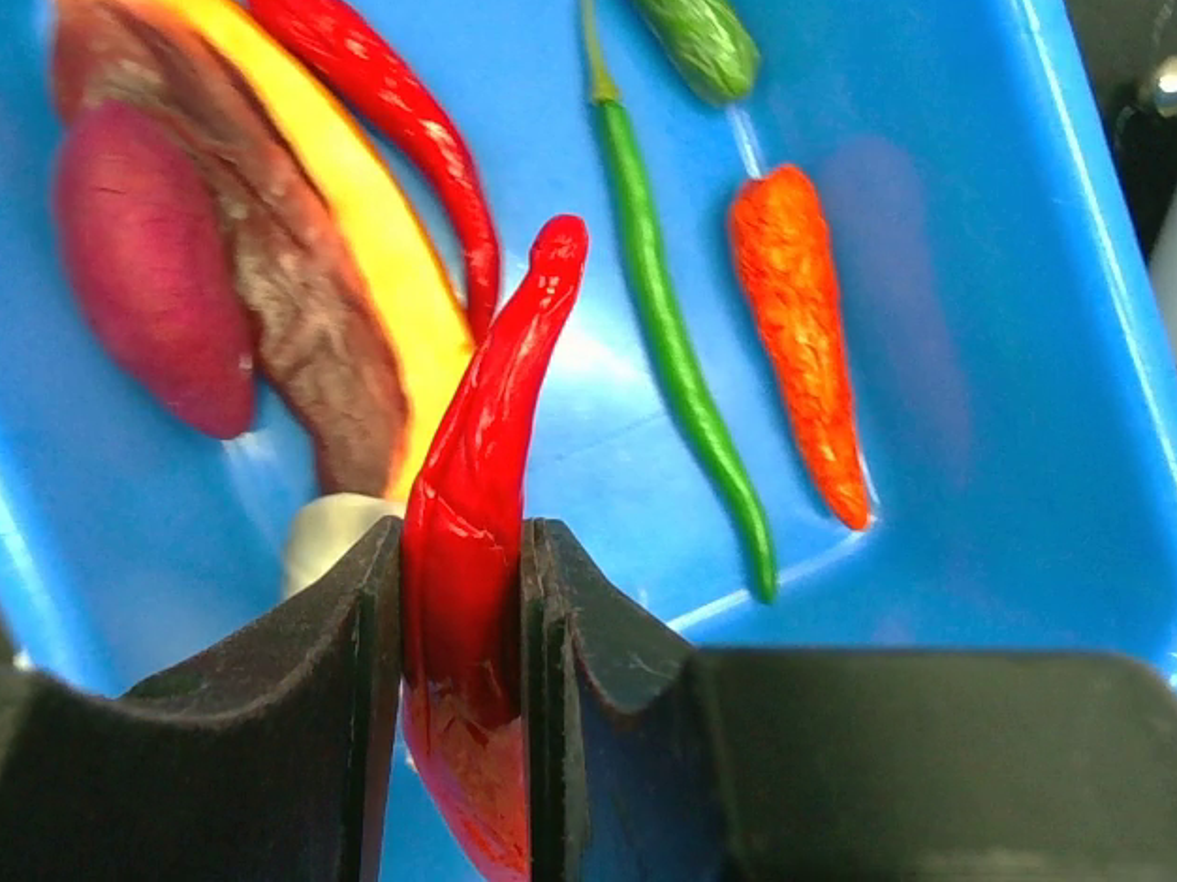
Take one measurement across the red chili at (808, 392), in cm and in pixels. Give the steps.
True size: about 13.3 cm
Endpoints: (768, 175), (831, 510)
Size in pixels = sqrt((831 - 768)^2 + (510 - 175)^2) = 341 px
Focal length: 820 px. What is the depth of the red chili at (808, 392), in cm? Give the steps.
Depth = focal length * true size / size in pixels = 820 * 13.3 / 341 = 32.0 cm
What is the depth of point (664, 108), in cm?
32.0
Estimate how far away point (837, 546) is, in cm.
34.1
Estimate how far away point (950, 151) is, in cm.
24.2
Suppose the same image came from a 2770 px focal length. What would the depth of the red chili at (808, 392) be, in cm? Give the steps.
Depth = focal length * true size / size in pixels = 2770 * 13.3 / 341 = 108.0 cm
